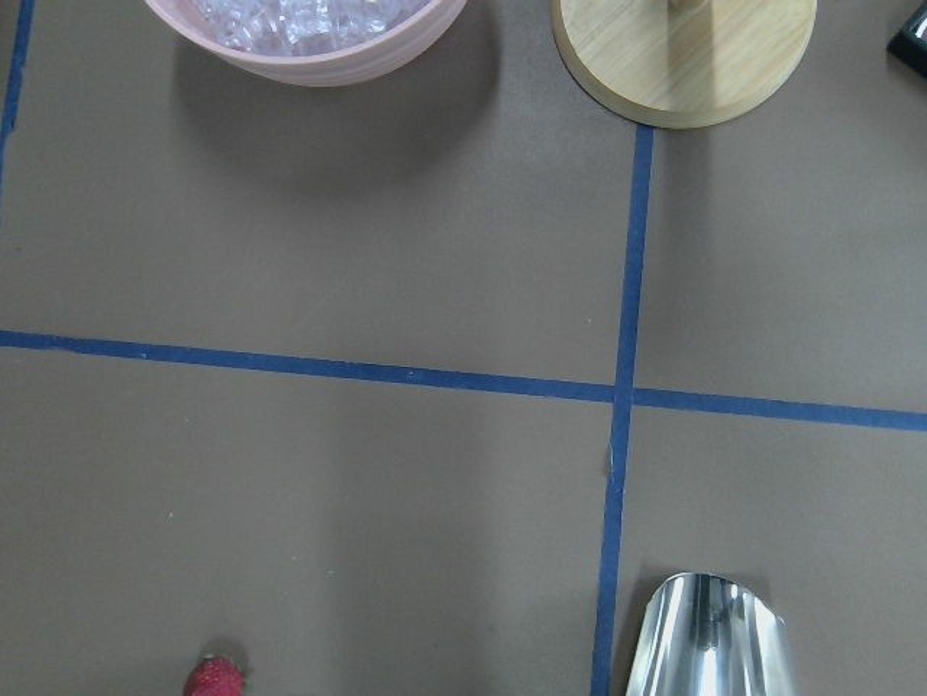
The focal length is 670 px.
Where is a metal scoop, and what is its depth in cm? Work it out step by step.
Pixel: (710, 638)
Edges: (639, 634), (787, 634)
Size in pixels = 787 - 639 = 148 px
Actual size ≈ 8.2 cm
Distance from the camera = focal length · actual size / size in pixels = 670 · 8.2 / 148 = 37.1 cm
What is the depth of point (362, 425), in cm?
40.0
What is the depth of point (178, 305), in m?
0.415
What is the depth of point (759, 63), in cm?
38.5
